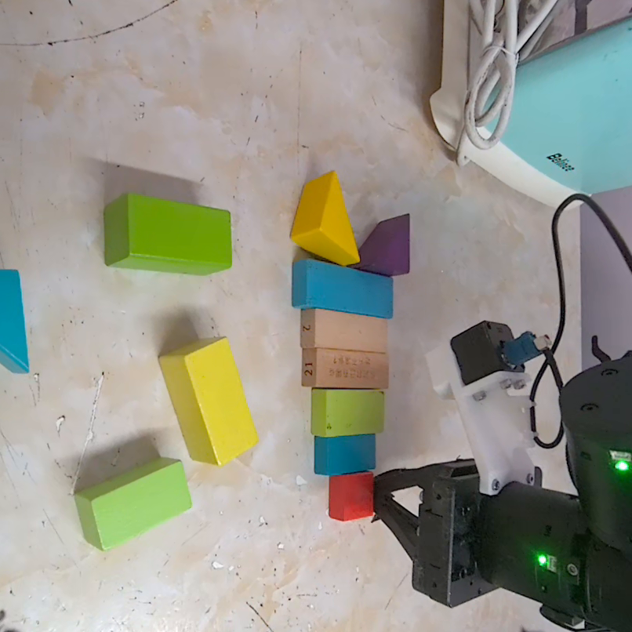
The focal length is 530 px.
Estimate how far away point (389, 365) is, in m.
0.42
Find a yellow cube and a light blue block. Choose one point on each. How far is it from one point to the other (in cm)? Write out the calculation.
Yellow cube: at (205, 383), depth ≈ 27.4 cm
Light blue block: at (330, 285), depth ≈ 35.4 cm
Difference in the image plane ≈ 9.8 cm
Depth difference = 35.4 − 27.4 = 8.0 cm
Distance = √(difference in the image plane² + depth difference²) = √(9.8² + 8.0²) = 12.7 cm
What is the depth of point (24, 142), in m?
0.25
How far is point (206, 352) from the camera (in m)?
0.28
